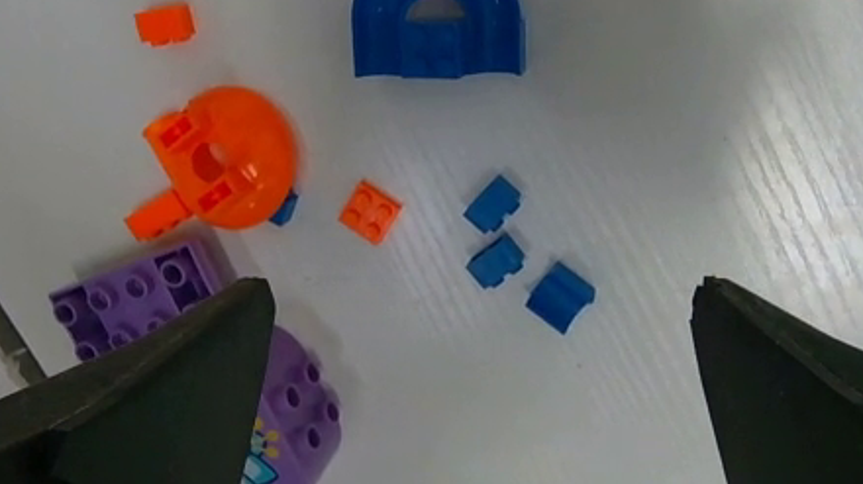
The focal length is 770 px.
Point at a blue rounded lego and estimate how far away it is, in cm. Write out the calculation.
Location: (477, 42)
Endpoints: (354, 6), (518, 6)
Size in pixels = 518 - 354 = 164 px
Actual size ≈ 4.7 cm
Depth = focal length × actual size / size in pixels = 770 × 4.7 / 164 = 22.1 cm
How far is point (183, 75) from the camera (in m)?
0.254
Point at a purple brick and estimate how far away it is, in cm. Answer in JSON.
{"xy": [295, 439], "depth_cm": 25.2}
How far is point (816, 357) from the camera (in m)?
0.099
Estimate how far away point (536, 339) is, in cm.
25.6
